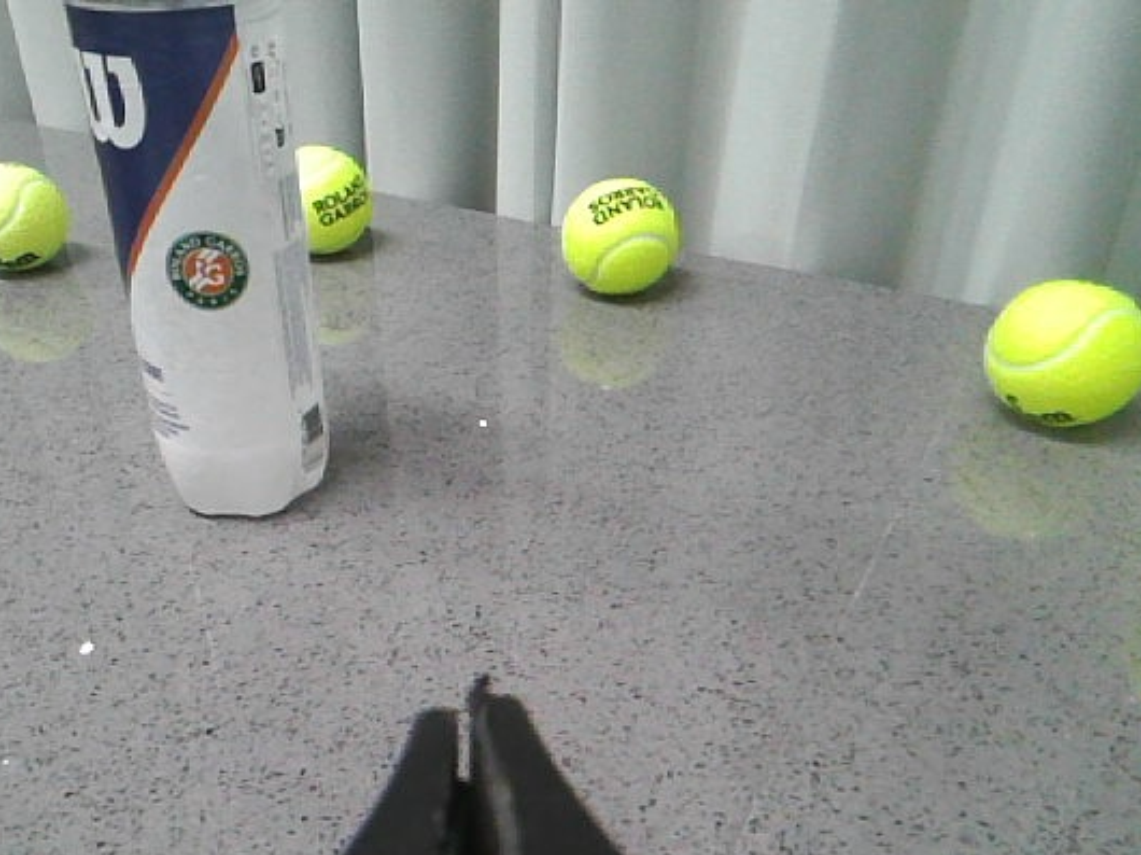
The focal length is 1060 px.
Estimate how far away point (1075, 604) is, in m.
0.400
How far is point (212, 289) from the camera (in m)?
0.385
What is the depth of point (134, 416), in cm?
52.4
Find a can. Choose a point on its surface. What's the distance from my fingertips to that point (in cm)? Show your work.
Where the fingertips would meet: at (478, 783), depth ≈ 11.7 cm
Can: at (184, 76), depth ≈ 34.0 cm
Ahead = object depth - fingertip depth = 34.0 - 11.7 = 22.3 cm
Right of the fingertips ≈ -8.8 cm
Down from the fingertips ≈ -16.4 cm
Distance = sqrt(ahead^2 + right^2 + down^2) = sqrt(22.3^2 + (-8.8)^2 + (-16.4)^2) = 29.0 cm
